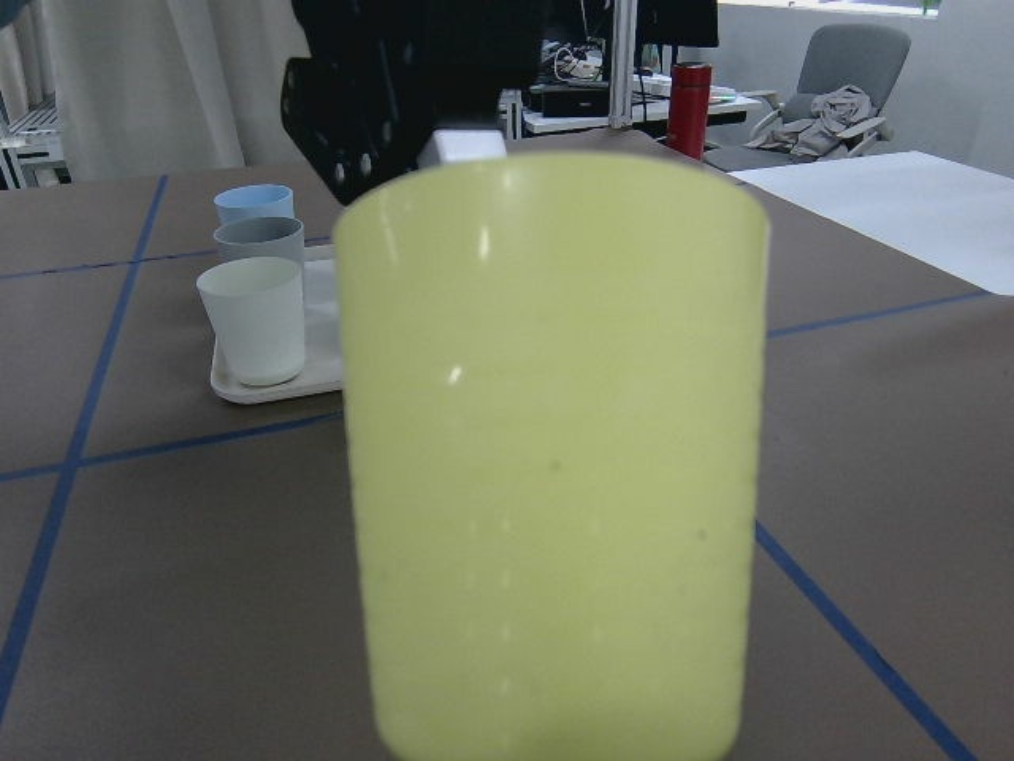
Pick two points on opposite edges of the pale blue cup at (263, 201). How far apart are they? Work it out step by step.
Actual size ≈ 7.3 cm
Edge pixels: (216, 207), (292, 198)
Size in pixels = sqrt((292 - 216)^2 + (207 - 198)^2) = 77 px
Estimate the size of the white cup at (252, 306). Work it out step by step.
Actual size ≈ 10.2 cm
Edge pixels: (246, 258), (262, 386)
Size in pixels = sqrt((262 - 246)^2 + (386 - 258)^2) = 129 px
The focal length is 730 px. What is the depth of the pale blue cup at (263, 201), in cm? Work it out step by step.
Depth = focal length * actual size / size in pixels = 730 * 7.3 / 77 = 69.2 cm
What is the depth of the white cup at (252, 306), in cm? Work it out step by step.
Depth = focal length * actual size / size in pixels = 730 * 10.2 / 129 = 57.7 cm
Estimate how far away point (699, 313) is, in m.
0.11
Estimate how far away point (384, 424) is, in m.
0.11
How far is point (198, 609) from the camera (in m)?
0.38
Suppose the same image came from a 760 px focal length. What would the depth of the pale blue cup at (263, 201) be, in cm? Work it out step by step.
Depth = focal length * actual size / size in pixels = 760 * 7.3 / 77 = 72.1 cm
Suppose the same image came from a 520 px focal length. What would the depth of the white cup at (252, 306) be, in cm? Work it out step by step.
Depth = focal length * actual size / size in pixels = 520 * 10.2 / 129 = 41.1 cm
